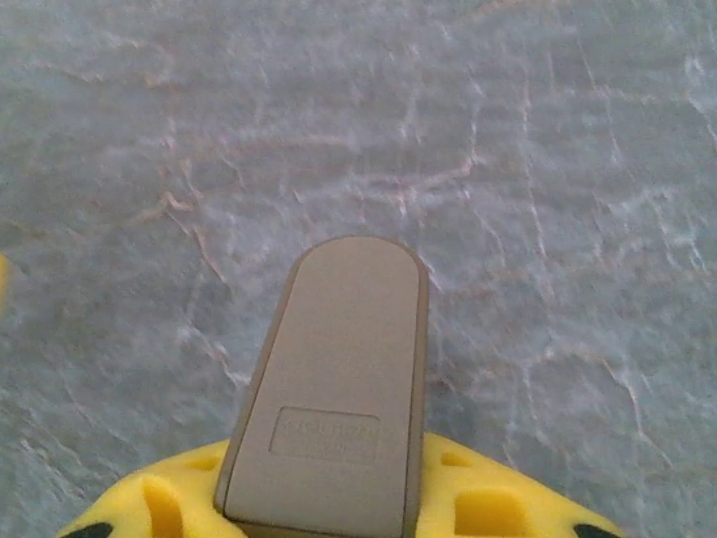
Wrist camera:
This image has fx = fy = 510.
**Question:** Say how far the spot at (106, 245) is from the stapler seen at (338, 384). In centimetres, please. A rough figure will do. Return JSON.
**Answer:** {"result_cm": 14}

**Question:** The stapler seen at (338, 384) or the spot at (106, 245): which one is farther away from the camera? Return JSON.
**Answer:** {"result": "spot at (106, 245)"}

**Question:** Need to know if the spot at (643, 377) is further from the camera than the spot at (291, 526). Return JSON.
**Answer:** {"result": true}

**Question:** which is deeper the spot at (478, 462) or the spot at (143, 182)
Return JSON.
**Answer:** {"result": "spot at (143, 182)"}

**Question:** Range to the spot at (526, 178)? In centimetres, please. A rough figure will do. Return JSON.
**Answer:** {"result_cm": 14}

**Question:** At what distance from the camera does the spot at (244, 286) appear? In centimetres, please. A rough figure will do. Return JSON.
**Answer:** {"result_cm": 15}

